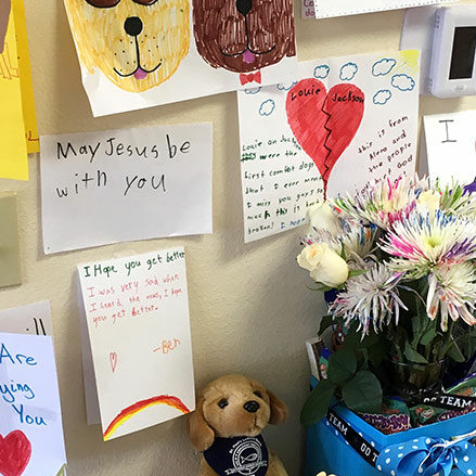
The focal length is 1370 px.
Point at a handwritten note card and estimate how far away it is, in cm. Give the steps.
Position in the image: (326, 137)
Edges: (244, 194), (417, 67)
Apparent size = √((417 − 244)² + (194 − 67)²) = 215 px
Actual size ≈ 23.9 cm
Depth = focal length × actual size ÷ apparent size = 1370 × 23.9 ÷ 215 = 152.3 cm
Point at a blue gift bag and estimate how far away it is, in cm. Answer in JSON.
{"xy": [408, 470], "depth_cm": 150.1}
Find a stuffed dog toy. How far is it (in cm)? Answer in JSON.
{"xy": [240, 454], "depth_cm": 154.1}
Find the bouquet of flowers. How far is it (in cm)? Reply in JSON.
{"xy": [407, 286], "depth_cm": 147.0}
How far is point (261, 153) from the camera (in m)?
1.491
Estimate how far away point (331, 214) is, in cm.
150.9
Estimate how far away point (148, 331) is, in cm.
148.0
